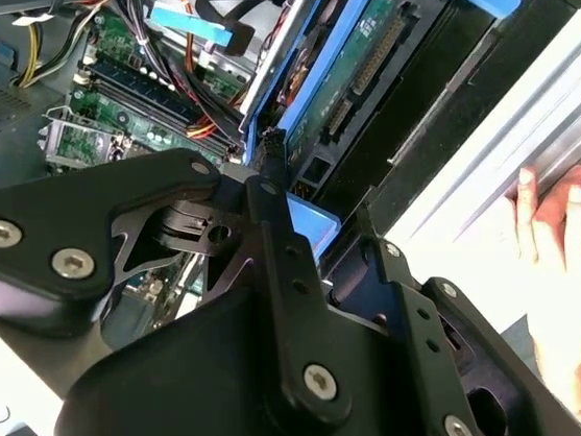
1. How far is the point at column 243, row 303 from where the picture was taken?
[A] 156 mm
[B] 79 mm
[B]
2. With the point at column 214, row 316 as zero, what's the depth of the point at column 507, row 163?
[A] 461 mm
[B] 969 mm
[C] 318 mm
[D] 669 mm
[C]
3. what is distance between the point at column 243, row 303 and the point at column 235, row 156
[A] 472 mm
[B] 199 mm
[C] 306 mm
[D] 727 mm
[C]
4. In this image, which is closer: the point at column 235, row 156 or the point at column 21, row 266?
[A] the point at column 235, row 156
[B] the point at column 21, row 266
[B]
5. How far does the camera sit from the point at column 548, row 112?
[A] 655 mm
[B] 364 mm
[B]
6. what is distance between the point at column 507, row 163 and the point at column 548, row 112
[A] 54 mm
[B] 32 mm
[A]
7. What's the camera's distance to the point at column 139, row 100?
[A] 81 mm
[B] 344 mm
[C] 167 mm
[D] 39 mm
[B]
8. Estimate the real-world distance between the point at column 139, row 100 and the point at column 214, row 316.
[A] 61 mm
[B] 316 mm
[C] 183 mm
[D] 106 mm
[B]
